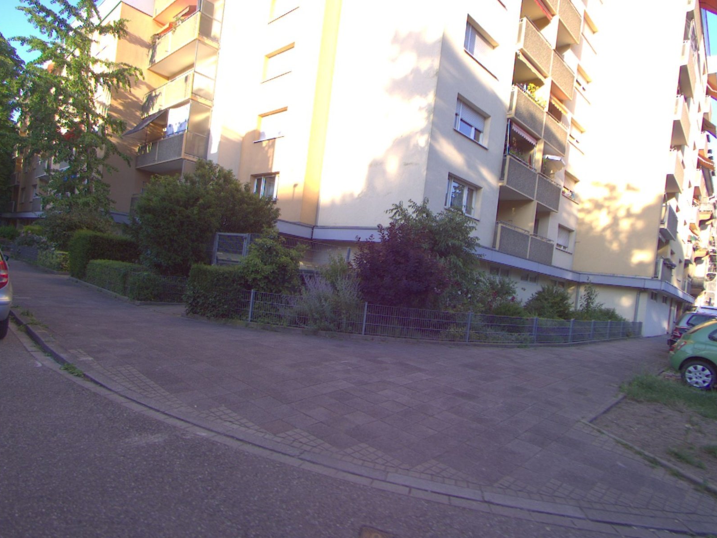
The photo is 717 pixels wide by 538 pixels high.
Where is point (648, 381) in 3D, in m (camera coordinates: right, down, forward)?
(5.27, 1.97, 7.85)

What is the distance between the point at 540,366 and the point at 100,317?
8.93m

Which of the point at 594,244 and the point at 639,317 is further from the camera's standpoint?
the point at 594,244

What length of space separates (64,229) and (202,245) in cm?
942

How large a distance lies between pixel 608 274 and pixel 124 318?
23559 mm

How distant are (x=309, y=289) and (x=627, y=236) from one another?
20884 millimetres

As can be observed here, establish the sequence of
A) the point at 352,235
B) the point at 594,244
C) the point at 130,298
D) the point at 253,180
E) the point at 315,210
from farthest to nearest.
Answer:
the point at 594,244 → the point at 253,180 → the point at 315,210 → the point at 352,235 → the point at 130,298

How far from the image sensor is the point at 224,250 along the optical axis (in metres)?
13.8

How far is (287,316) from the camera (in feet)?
31.8

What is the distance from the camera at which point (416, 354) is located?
332 inches

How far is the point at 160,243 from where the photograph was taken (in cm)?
1174

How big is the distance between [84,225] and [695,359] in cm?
2052

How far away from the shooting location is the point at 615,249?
23.7 m

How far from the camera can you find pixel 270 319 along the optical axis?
9797 mm

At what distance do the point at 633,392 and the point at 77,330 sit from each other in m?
9.31

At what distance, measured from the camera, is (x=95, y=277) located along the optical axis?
13736 millimetres

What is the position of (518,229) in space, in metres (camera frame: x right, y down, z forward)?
(7.47, -1.76, 20.48)

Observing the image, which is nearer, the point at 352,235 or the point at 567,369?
the point at 567,369

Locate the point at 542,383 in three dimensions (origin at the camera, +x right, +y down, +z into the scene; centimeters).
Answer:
(307, 183, 728)

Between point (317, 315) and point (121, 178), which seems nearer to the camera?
point (317, 315)

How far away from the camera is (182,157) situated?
21241mm

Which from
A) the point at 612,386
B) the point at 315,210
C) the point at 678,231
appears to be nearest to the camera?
the point at 612,386

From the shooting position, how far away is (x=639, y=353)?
14163 mm
